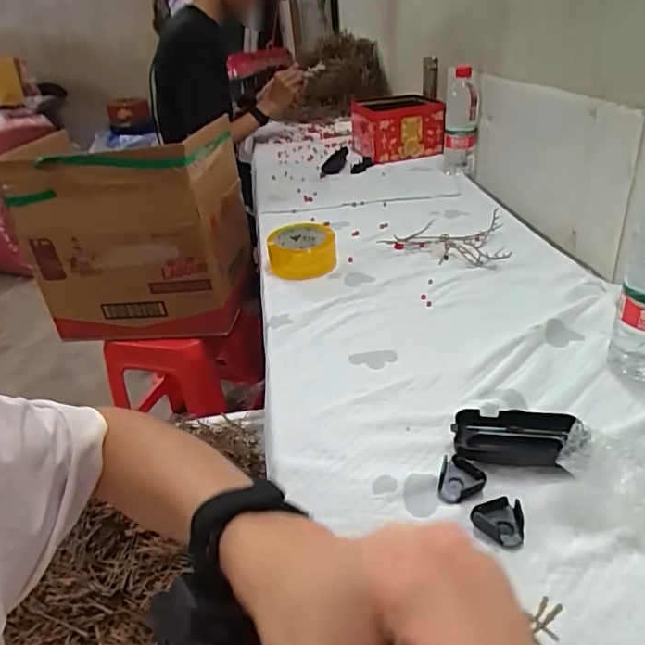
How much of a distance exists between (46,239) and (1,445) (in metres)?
1.00

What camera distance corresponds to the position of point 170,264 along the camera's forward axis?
1179 millimetres

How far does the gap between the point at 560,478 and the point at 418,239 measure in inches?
20.81

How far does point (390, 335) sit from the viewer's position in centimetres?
67.2

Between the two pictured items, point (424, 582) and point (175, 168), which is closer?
point (424, 582)

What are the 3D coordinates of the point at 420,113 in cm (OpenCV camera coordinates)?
(23.8, -50.9, 130.1)

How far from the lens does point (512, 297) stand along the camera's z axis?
70.6cm

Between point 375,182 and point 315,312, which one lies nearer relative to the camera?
point 315,312

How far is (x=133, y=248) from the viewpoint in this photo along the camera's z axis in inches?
46.15

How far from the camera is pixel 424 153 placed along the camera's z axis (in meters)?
1.36

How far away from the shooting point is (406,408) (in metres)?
0.55

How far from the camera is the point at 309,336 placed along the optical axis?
0.69 metres

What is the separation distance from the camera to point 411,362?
2.028 ft

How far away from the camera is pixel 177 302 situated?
1.23 metres

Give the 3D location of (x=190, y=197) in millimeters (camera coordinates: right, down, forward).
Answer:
(-275, -260, 1113)

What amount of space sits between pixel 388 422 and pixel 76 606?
0.57m

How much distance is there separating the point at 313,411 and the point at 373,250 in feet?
1.38

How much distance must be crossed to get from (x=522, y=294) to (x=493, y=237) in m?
0.22

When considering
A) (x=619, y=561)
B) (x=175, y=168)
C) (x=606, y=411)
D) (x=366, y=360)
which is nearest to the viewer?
(x=619, y=561)

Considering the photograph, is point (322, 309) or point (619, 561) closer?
point (619, 561)

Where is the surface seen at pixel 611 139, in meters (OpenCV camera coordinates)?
(0.398, -0.253, 0.738)

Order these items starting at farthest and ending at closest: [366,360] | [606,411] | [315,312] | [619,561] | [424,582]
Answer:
[315,312], [366,360], [606,411], [619,561], [424,582]

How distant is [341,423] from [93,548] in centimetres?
51.2
